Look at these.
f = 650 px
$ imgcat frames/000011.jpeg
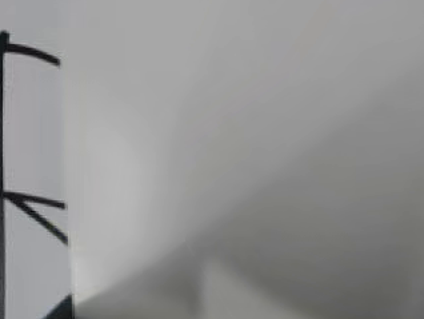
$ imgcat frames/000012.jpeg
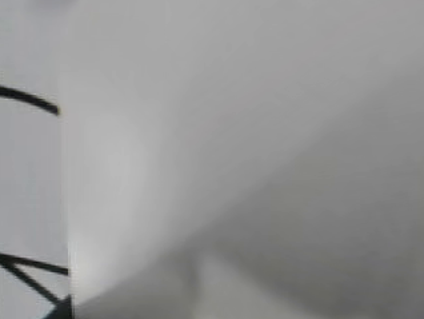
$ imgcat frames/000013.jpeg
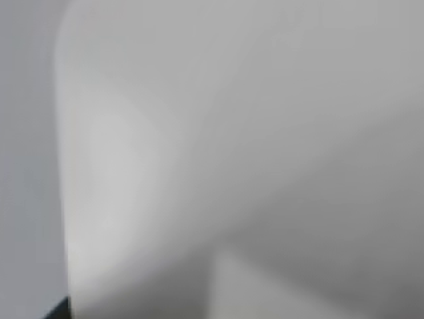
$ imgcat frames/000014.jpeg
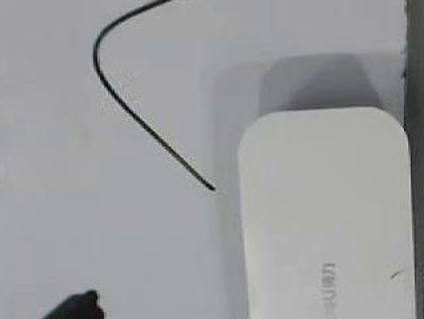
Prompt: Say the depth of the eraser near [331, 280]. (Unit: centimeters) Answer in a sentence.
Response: Seen from the camera, the eraser near [331, 280] lies at a depth of 24.7 centimeters.

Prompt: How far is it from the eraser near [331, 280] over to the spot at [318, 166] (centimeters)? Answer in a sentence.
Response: The actual distance between the eraser near [331, 280] and the spot at [318, 166] is close to 4.5 centimeters.

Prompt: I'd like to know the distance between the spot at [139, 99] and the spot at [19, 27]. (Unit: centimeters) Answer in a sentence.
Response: The Euclidean distance from the spot at [139, 99] to the spot at [19, 27] measures 5.8 centimeters.

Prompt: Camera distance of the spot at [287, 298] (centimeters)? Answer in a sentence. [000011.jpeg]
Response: The spot at [287, 298] lies at roughly 9.2 centimeters from the camera.

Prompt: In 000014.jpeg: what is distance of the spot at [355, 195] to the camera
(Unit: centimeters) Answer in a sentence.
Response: The spot at [355, 195] has a depth from the camera of 24.0 centimeters.

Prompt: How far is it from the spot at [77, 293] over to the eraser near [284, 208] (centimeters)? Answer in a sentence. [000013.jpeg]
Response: Between the spot at [77, 293] and the eraser near [284, 208], the distance is 3.4 centimeters.

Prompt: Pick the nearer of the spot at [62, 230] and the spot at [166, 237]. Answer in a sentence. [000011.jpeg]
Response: Between the spot at [62, 230] and the spot at [166, 237], the lens is nearest to the spot at [166, 237].

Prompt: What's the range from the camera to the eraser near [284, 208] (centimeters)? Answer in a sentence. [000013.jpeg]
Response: The estimated depth of the eraser near [284, 208] from the camera is 9.0 centimeters.

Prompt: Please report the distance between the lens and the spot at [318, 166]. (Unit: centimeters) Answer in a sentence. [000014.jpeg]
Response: The spot at [318, 166] has a depth from the camera of 24.4 centimeters.

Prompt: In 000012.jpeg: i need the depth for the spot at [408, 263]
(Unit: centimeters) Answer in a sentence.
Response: Along the camera's viewing axis, the spot at [408, 263] is 8.9 centimeters out.

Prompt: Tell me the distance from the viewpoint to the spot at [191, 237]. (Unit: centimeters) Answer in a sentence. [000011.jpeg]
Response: Measured from the camera, the spot at [191, 237] is 9.3 centimeters away.

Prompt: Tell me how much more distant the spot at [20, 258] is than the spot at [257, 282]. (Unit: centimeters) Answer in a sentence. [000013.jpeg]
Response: Behind the spot at [257, 282], at a greater camera distance, sits the spot at [20, 258], by 4.7 centimeters.

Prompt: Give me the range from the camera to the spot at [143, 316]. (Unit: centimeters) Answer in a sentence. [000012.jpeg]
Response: Along the camera's viewing axis, the spot at [143, 316] is 9.8 centimeters out.

